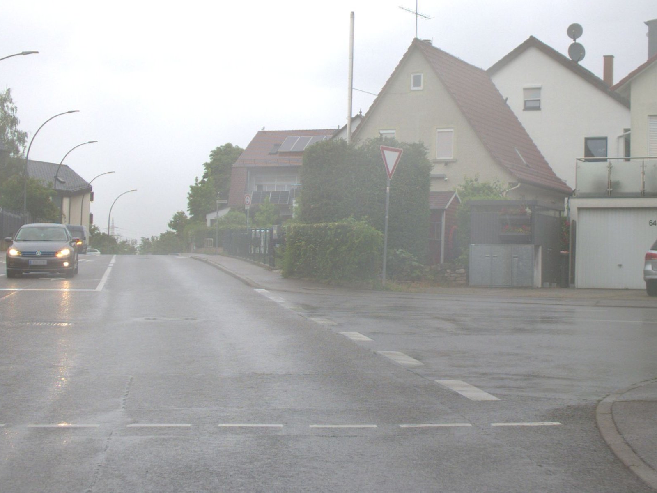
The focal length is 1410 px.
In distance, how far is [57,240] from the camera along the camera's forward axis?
36.8m

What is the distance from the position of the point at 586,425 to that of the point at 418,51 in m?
52.0

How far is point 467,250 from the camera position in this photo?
40.8 meters

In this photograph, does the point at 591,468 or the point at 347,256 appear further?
the point at 347,256

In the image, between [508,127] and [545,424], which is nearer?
[545,424]

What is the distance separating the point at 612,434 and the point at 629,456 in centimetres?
96

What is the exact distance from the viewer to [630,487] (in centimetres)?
830

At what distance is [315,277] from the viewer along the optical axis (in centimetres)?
3392

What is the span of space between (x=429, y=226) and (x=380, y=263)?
581 centimetres

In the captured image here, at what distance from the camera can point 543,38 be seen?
237ft

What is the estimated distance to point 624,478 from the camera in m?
8.64

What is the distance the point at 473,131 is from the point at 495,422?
50.6 metres

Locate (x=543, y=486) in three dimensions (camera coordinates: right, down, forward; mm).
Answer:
(1272, 1413, 8362)

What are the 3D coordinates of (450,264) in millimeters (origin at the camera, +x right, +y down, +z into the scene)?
(3264, 471, 37641)

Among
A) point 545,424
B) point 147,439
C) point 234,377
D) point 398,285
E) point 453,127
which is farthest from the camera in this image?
point 453,127

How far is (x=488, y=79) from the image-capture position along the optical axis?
67.2 m

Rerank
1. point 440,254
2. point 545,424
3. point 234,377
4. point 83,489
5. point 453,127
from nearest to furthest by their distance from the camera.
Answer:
point 83,489 → point 545,424 → point 234,377 → point 440,254 → point 453,127

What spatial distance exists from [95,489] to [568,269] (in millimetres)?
31444

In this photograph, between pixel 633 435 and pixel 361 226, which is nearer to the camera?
pixel 633 435

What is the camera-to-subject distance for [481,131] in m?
61.0

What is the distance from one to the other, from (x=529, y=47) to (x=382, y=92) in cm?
1266

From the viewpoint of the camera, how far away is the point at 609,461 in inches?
361

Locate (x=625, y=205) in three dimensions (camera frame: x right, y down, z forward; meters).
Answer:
(8.14, -1.11, 38.58)
